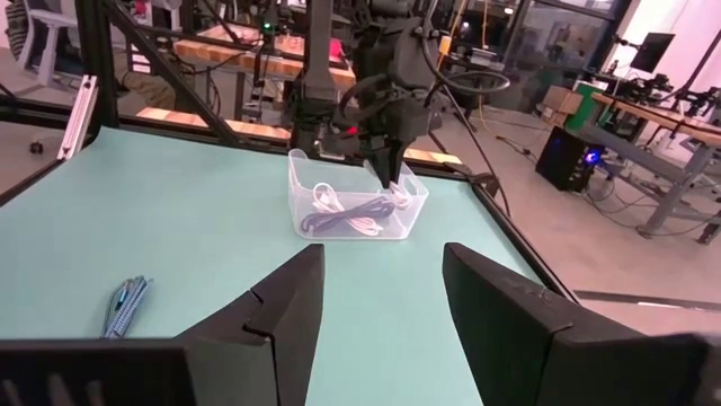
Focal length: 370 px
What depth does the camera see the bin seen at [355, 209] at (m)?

0.505 meters

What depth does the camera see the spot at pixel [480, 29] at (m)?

4.404 meters

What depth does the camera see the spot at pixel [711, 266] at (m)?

2.487 meters

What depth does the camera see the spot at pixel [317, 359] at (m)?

0.347 meters

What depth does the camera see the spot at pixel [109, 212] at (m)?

0.472 meters

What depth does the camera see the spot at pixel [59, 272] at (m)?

0.374 meters

